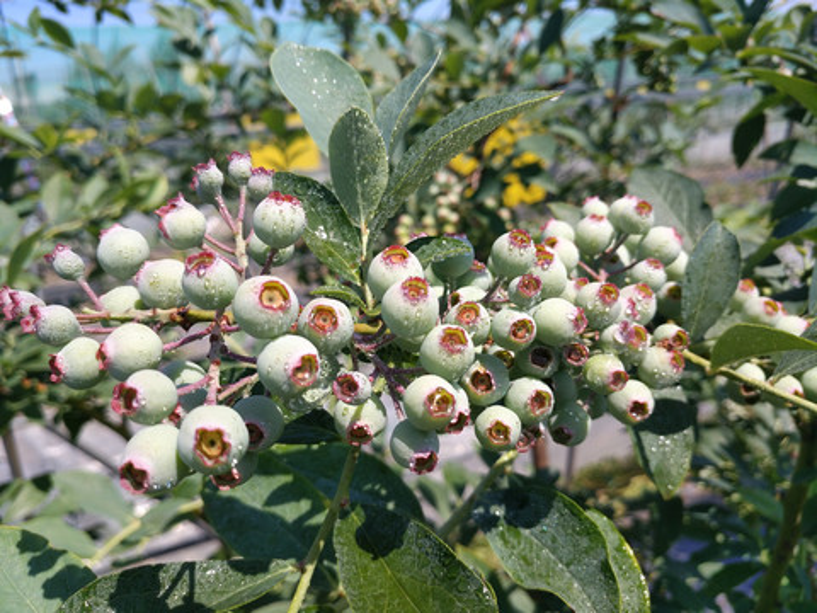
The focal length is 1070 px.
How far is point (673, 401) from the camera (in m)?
0.272
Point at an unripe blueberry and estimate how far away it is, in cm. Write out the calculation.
Location: (152, 460)
Edge pixels: (133, 492), (172, 426)
Apparent span = sqrt((172 - 133)**2 + (492 - 426)**2) = 77 px
Actual span ~ 1.4 cm
Depth = focal length * actual span / apparent span = 1070 * 1.4 / 77 = 19.5 cm
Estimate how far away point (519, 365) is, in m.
0.224
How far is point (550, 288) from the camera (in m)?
0.229
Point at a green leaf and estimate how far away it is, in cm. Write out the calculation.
Location: (450, 143)
Edge pixels: (371, 222), (557, 92)
Apparent span = sqrt((557 - 371)**2 + (222 - 92)**2) = 227 px
Actual span ~ 4.3 cm
Depth = focal length * actual span / apparent span = 1070 * 4.3 / 227 = 20.3 cm
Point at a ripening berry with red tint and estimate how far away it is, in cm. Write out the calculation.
Location: (266, 307)
Edge pixels: (234, 298), (297, 315)
Apparent span = sqrt((297 - 234)**2 + (315 - 298)**2) = 65 px
Actual span ~ 1.2 cm
Depth = focal length * actual span / apparent span = 1070 * 1.2 / 65 = 19.8 cm
